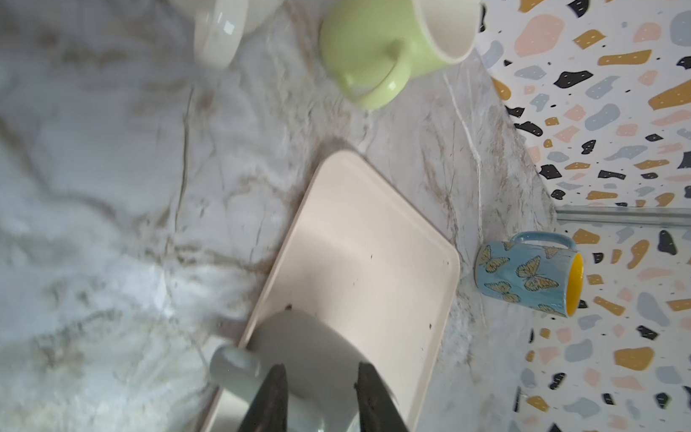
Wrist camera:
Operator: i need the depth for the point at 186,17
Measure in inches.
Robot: Its depth is about 6.9in.
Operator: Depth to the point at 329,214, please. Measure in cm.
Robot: Roughly 25.9cm.
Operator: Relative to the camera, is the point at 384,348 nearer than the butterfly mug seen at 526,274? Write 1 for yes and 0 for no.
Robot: 1
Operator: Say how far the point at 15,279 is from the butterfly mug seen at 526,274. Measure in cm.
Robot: Somewhere around 49.7cm.
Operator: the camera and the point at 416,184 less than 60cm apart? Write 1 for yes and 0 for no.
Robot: 1
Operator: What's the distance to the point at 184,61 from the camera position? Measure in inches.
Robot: It's 7.0in away.
